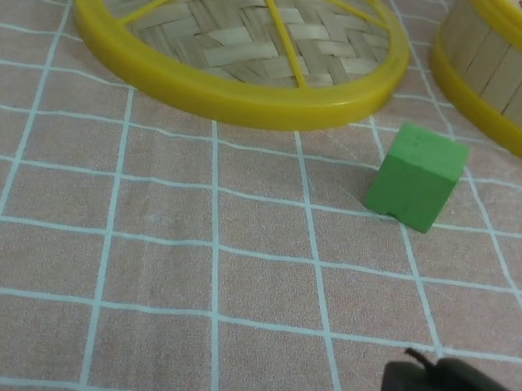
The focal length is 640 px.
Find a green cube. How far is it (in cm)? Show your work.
Location: (418, 176)
Endpoints: (396, 218), (439, 135)
Apparent span = √((439 − 396)² + (218 − 135)²) = 93 px
True span ≈ 4.7 cm
Distance = focal length × true span ÷ apparent span = 640 × 4.7 ÷ 93 = 32.3 cm
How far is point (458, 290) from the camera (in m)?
0.301
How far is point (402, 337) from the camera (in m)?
0.275
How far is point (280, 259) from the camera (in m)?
0.294
